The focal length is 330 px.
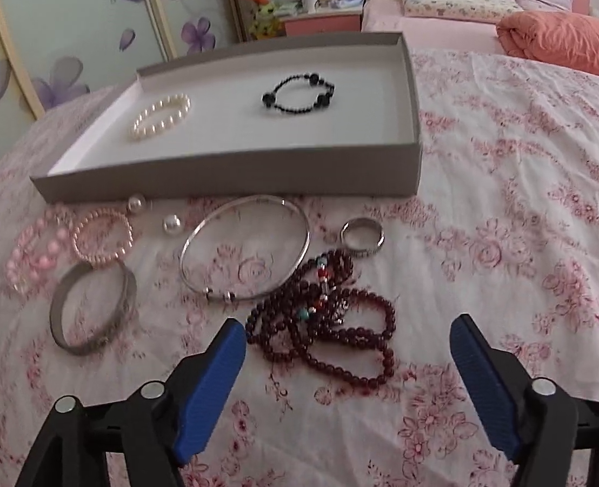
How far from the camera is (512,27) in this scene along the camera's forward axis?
35.88 inches

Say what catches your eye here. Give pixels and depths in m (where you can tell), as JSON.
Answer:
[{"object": "tray", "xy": [218, 182], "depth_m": 0.190}, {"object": "dark red bead strand", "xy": [326, 315]}, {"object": "silver bangle", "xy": [245, 251]}]

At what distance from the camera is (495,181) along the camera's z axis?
169mm

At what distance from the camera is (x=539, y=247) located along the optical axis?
135 mm

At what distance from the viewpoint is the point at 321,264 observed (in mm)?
145

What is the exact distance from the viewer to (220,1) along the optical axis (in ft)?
5.44

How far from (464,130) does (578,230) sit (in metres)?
0.11

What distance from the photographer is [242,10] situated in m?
1.81

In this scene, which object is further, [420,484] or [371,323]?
[371,323]

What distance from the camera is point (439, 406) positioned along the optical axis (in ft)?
0.35

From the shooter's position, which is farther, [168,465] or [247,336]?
[247,336]

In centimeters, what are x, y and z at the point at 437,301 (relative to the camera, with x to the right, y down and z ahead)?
(5.8, 2.5, 13.3)

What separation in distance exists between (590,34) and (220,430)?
127.8 centimetres

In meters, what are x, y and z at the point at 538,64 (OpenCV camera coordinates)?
(0.268, -0.209, 0.269)

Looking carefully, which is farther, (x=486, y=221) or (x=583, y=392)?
(x=486, y=221)

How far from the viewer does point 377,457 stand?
0.326ft

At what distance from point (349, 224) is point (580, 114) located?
0.25 meters

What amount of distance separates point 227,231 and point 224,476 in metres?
0.12
